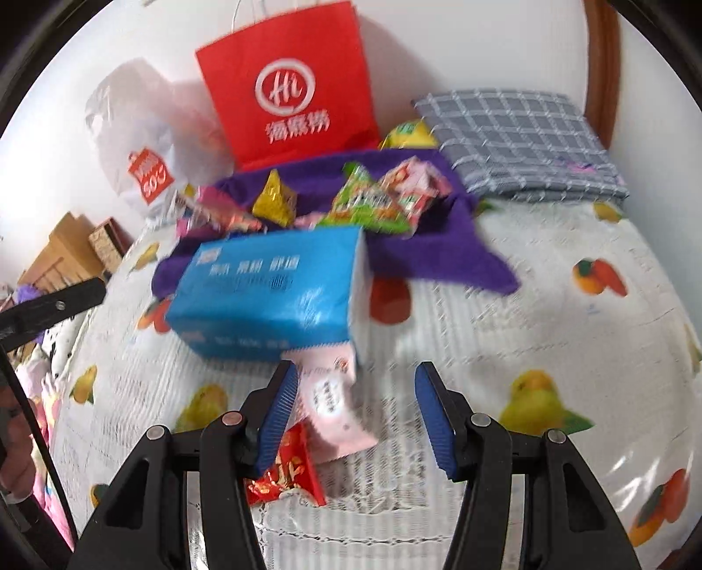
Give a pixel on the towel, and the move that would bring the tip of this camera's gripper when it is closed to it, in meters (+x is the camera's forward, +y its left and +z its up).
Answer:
(443, 258), offset (0.079, -0.068, 0.068)

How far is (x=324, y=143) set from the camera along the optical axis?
13.69 inches

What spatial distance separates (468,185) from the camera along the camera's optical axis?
0.885ft

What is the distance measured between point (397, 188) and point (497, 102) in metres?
0.28

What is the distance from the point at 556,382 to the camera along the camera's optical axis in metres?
0.15

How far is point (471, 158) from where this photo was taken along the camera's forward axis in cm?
27.8

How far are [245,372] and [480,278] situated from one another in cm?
20.5

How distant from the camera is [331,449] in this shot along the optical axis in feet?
0.47

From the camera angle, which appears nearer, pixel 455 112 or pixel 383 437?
pixel 383 437

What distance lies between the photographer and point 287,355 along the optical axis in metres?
0.18

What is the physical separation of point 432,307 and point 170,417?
245 mm

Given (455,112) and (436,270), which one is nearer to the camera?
(436,270)

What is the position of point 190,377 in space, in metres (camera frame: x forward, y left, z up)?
(0.202, 0.149, -0.071)

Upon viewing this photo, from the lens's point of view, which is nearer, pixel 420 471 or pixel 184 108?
pixel 420 471

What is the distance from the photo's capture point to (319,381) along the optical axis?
0.16 m

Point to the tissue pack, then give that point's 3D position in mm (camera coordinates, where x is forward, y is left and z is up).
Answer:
(272, 289), at (166, 54, 5)

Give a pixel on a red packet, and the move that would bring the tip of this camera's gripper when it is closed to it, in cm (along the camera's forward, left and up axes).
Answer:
(285, 473), offset (-0.4, 4.1, -6.3)

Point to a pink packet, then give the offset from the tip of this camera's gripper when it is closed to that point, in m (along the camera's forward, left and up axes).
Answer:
[333,403], offset (0.020, 0.015, -0.025)

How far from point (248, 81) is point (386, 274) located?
33.0 centimetres

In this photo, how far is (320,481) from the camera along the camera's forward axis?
0.455 feet

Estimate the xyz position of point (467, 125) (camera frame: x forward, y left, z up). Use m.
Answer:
(0.316, -0.165, 0.257)
